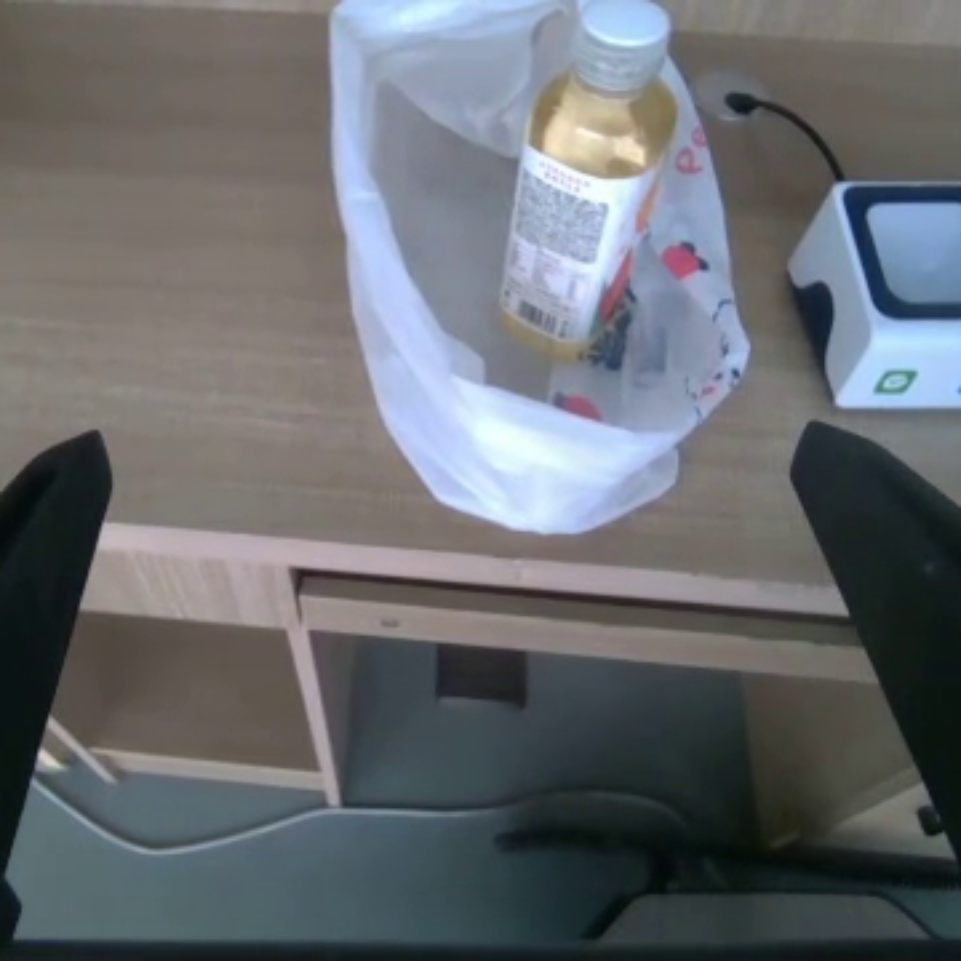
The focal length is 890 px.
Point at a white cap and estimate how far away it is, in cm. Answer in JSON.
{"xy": [642, 41], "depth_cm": 36.4}
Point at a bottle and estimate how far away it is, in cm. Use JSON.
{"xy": [599, 132], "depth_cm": 38.9}
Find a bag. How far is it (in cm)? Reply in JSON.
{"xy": [535, 439], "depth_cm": 37.1}
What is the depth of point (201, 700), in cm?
100.7
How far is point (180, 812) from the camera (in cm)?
105.9
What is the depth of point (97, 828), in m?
1.048
